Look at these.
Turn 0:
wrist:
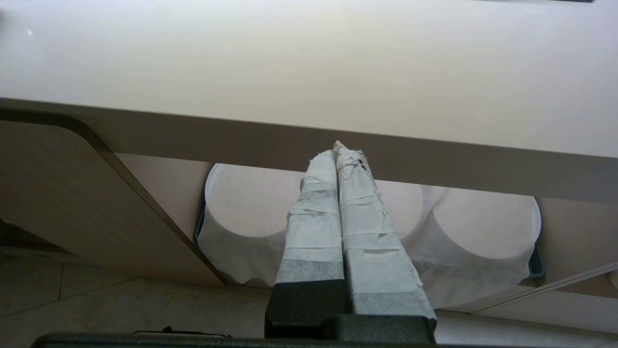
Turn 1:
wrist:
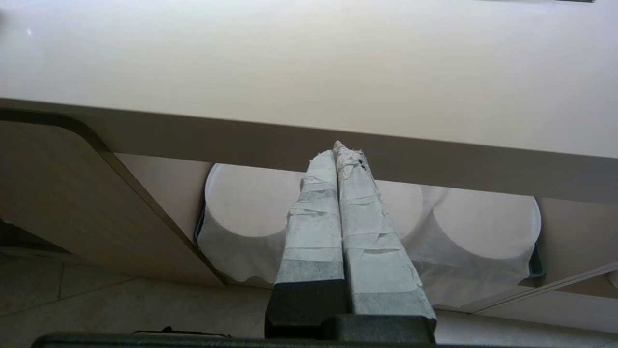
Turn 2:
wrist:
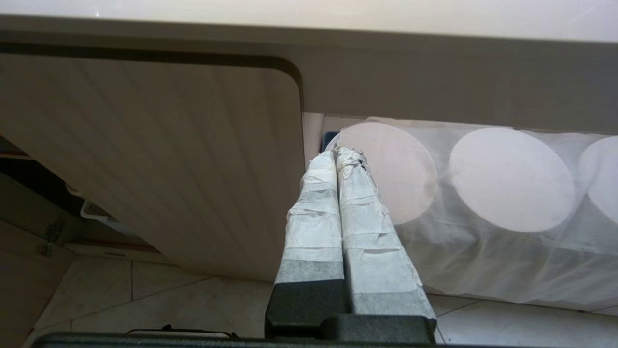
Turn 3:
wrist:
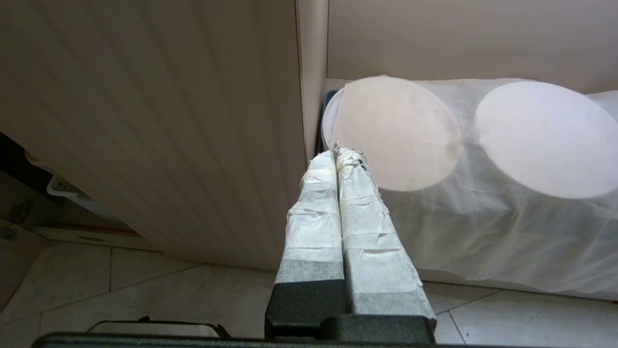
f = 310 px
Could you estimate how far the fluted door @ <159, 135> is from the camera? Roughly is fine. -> 36 cm
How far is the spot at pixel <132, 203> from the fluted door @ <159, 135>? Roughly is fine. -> 26 cm
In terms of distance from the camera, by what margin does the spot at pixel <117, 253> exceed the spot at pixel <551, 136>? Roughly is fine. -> 41 cm
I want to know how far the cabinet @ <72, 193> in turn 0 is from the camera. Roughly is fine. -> 49 cm
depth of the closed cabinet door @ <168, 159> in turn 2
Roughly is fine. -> 40 cm
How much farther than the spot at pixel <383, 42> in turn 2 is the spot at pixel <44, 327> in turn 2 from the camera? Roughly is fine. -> 69 cm
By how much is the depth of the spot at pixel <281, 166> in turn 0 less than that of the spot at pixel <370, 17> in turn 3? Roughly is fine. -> 21 cm
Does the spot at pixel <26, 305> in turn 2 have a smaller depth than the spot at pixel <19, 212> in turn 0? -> No
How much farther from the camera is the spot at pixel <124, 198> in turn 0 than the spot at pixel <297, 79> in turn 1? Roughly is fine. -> 17 cm
